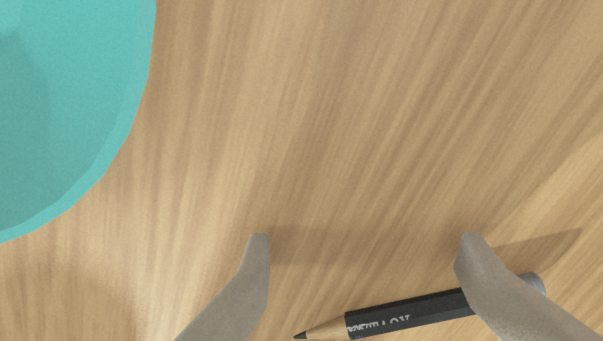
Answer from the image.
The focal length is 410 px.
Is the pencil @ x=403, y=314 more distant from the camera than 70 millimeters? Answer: Yes
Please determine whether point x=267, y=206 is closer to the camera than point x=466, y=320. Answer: Yes
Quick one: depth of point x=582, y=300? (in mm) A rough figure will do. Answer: 151 millimeters
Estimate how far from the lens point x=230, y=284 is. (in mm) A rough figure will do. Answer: 107 millimeters
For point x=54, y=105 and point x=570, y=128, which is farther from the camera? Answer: Point x=570, y=128
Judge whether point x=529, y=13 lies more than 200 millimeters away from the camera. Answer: No
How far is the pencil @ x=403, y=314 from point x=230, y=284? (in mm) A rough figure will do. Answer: 67 millimeters
